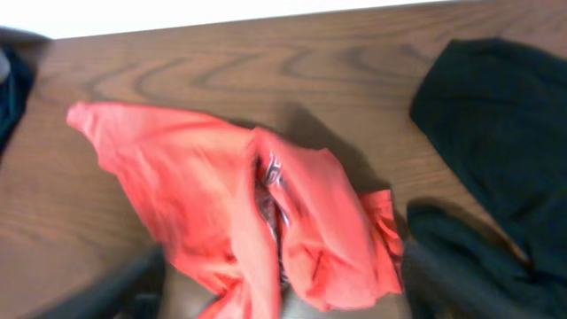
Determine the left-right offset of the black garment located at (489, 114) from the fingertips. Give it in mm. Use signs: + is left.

-241

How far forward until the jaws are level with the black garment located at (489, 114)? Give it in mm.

253

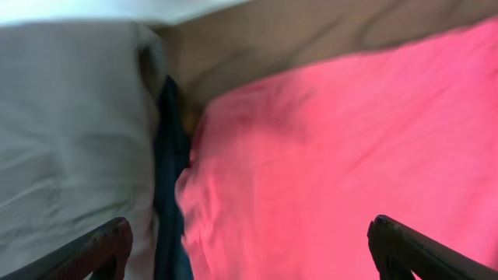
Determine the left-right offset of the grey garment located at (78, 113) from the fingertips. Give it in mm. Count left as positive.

119

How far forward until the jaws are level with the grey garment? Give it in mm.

94

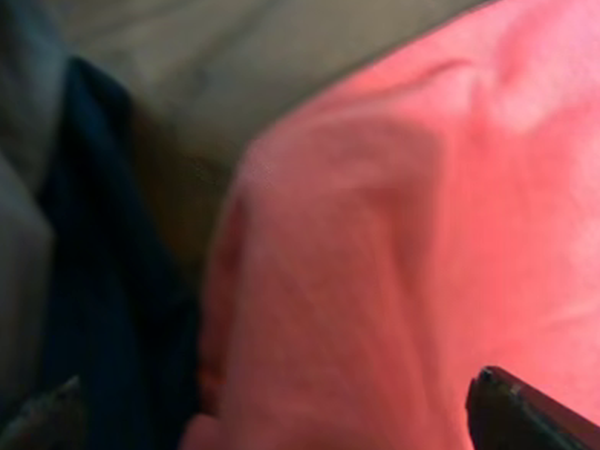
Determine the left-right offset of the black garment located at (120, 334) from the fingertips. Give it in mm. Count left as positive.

37

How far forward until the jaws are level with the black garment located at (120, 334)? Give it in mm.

24

